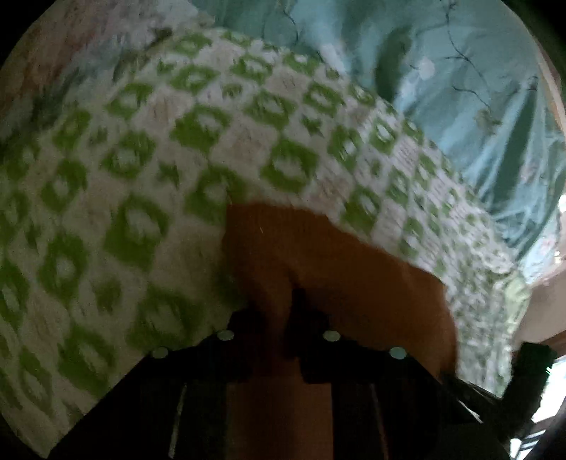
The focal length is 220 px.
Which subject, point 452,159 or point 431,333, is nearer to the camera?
point 431,333

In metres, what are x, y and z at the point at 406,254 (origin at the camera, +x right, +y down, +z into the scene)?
(0.138, 0.018, 0.205)

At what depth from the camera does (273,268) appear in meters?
0.120

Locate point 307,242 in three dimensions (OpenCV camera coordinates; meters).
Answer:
(0.018, 0.003, 0.134)

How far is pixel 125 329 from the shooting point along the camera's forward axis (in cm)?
9.7

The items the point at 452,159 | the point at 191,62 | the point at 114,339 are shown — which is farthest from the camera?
the point at 452,159

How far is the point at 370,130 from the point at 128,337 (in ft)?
0.899

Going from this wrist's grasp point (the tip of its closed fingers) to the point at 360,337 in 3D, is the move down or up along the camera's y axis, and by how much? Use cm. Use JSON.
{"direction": "down", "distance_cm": 2.9}

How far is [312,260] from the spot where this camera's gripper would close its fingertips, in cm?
2.9

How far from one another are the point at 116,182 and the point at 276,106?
0.147 m

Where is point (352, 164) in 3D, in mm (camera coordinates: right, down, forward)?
(69, -68, 188)

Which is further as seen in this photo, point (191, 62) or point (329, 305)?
point (191, 62)

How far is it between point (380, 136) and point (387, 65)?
0.330 ft

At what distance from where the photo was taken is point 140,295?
108 mm

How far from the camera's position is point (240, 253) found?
0.418ft

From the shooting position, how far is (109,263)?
10.5 centimetres

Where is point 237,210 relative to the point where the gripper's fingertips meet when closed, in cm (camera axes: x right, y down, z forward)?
(-2.6, -5.3, 1.1)

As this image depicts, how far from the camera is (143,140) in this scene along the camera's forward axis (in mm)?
133

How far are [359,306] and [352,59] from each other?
272 mm

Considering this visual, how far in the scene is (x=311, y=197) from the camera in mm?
170

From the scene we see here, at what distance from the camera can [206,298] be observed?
0.411 feet

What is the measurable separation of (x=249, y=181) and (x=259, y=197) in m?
0.014

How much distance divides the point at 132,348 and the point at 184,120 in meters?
0.166

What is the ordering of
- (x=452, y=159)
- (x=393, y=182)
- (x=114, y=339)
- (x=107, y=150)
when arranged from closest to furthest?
(x=114, y=339) < (x=107, y=150) < (x=393, y=182) < (x=452, y=159)

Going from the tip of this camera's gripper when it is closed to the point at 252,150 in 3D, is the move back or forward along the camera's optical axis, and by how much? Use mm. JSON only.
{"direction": "forward", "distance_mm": 29}

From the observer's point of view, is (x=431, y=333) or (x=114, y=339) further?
(x=431, y=333)

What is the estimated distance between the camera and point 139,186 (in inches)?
4.97
